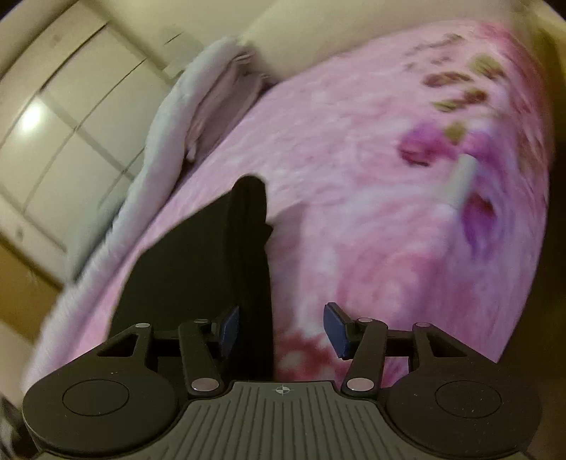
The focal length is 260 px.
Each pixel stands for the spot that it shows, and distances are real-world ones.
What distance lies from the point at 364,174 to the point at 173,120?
78.5 centimetres

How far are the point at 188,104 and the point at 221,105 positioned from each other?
0.133m

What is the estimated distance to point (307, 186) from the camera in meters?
0.299

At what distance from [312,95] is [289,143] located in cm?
20.7

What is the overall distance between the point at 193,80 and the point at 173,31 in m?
1.641

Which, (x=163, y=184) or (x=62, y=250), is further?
(x=62, y=250)

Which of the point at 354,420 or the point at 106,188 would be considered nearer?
the point at 354,420

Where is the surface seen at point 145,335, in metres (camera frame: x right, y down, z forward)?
(-0.047, 0.031, 0.078)

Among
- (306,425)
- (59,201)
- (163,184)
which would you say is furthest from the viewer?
(59,201)

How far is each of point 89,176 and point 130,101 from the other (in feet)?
2.380

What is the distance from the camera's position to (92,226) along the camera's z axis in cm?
82.9

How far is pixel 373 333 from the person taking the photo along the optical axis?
85 millimetres

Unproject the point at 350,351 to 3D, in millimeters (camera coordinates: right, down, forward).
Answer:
(25, 40, 90)

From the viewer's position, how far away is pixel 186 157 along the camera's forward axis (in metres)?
0.836

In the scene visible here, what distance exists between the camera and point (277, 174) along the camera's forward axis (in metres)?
0.375

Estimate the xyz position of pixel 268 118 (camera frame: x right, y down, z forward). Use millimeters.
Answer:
(-39, -322, 617)

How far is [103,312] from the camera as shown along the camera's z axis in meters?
0.606

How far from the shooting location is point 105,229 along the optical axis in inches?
31.75

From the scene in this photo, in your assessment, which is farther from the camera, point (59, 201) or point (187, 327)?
point (59, 201)

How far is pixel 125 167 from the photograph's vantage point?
189.9 cm

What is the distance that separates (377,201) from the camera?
20.8 centimetres

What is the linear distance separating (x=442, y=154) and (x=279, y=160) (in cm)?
26.6

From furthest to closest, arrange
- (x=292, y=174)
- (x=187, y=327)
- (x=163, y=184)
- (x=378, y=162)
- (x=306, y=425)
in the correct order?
(x=163, y=184), (x=292, y=174), (x=378, y=162), (x=187, y=327), (x=306, y=425)
